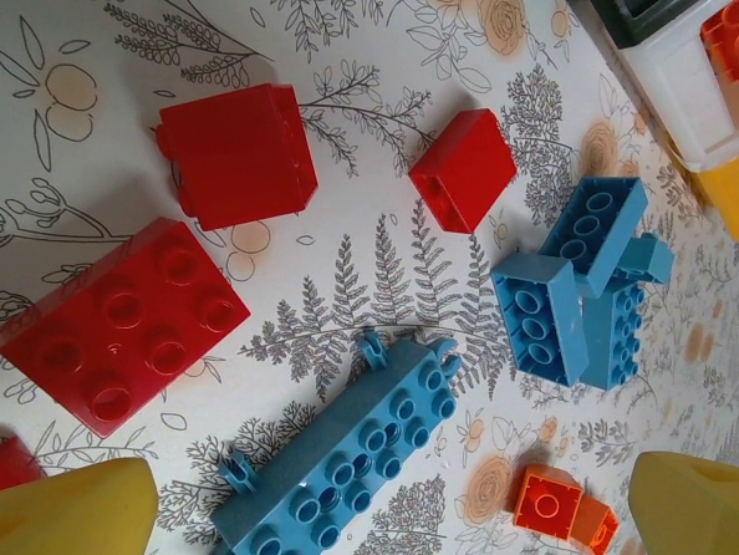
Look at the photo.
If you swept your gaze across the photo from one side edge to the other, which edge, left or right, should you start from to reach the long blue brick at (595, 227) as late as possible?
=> Left
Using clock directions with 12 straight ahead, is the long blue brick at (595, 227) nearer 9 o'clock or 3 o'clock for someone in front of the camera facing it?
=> 9 o'clock
